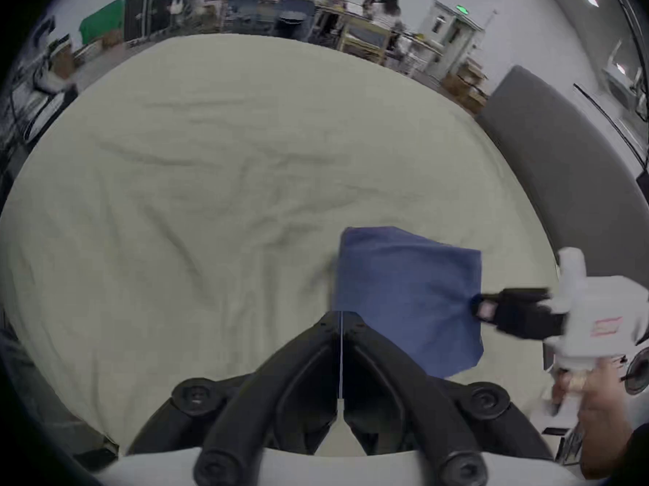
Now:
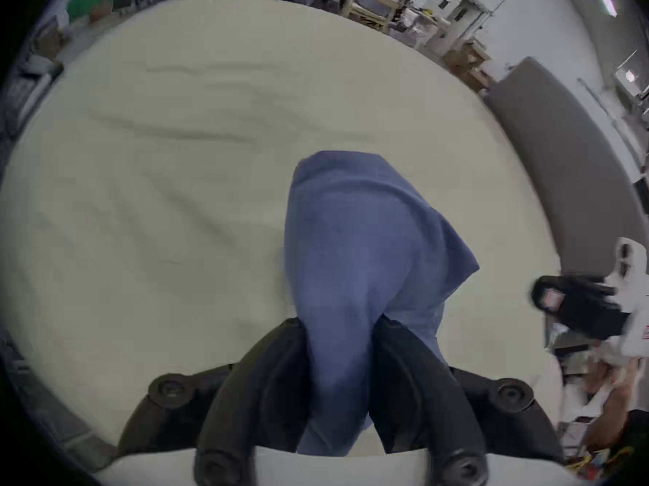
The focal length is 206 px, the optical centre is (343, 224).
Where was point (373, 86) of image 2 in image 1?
[343, 104]
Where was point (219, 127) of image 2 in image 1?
[188, 145]
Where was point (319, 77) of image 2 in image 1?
[288, 99]
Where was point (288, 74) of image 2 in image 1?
[259, 98]
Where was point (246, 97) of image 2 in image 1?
[216, 119]
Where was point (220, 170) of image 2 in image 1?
[181, 180]
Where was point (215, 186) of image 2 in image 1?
[175, 192]
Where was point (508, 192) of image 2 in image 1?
[494, 202]
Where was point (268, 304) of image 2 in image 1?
[197, 294]
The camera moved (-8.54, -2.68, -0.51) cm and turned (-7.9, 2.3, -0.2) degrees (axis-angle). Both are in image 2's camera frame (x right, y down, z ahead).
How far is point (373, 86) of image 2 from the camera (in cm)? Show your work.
In image 1: (343, 104)
Lens distortion: too large to triangulate
Depth ≈ 40.3 cm
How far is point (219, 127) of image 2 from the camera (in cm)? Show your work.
In image 1: (188, 145)
Lens distortion: too large to triangulate
Depth ≈ 22.2 cm
